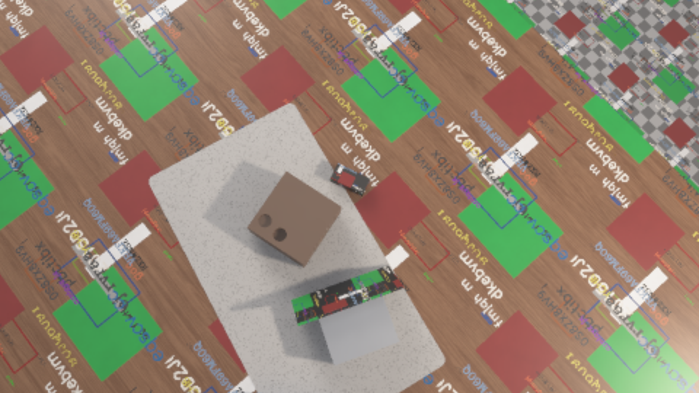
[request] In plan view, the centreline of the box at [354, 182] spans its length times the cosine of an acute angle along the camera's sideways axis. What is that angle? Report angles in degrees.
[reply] 25 deg
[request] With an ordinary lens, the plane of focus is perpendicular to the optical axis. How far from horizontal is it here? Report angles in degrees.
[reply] 12 deg
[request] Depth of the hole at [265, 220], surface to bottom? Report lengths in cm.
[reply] 0.7 centimeters
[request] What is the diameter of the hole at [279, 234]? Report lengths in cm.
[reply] 2.1 centimeters
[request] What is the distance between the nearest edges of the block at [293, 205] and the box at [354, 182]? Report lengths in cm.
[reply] 3.4 centimeters
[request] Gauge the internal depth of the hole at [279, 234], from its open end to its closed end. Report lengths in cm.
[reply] 1.0 centimeters
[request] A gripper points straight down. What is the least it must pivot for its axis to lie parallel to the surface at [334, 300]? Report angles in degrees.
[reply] 28 deg
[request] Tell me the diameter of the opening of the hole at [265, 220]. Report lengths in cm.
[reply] 2.1 centimeters
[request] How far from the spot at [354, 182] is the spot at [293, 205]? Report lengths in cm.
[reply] 11.0 centimeters
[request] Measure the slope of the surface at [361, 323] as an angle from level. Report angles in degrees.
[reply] 0 deg
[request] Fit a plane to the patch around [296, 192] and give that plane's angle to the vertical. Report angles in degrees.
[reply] 90 deg
